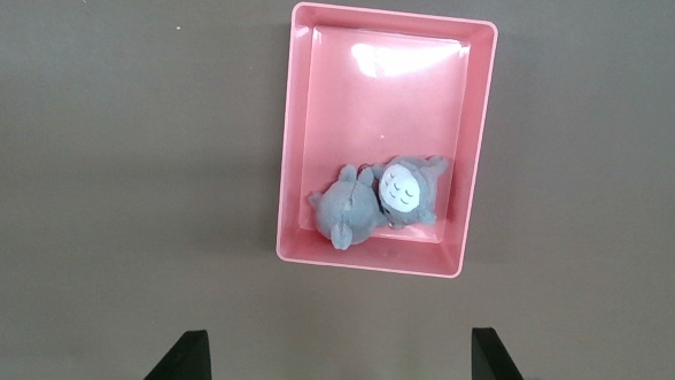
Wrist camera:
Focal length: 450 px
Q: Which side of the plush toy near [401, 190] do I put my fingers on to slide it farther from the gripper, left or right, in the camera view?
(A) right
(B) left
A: (B)
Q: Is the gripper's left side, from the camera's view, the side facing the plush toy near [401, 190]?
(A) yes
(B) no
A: (B)
